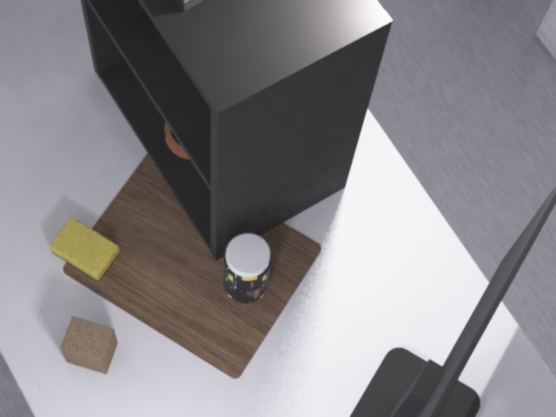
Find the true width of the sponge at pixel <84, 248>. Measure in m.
Around 0.07 metres.

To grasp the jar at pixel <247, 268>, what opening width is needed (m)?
Around 0.07 metres.

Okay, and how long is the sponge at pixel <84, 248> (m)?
Around 0.10 metres.

